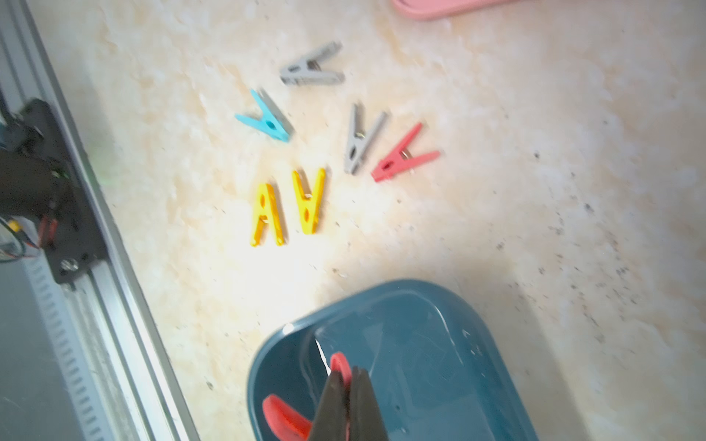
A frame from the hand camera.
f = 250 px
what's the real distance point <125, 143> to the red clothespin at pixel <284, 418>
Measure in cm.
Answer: About 32.6cm apart.
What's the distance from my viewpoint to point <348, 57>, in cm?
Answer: That's 22.5cm.
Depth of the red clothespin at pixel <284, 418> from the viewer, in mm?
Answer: Around 105mm.
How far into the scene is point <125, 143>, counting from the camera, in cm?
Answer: Point <125, 143> sits about 27.7cm away.
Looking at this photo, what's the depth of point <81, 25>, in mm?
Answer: It's 291mm away.
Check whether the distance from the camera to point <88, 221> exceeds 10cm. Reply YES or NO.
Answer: YES
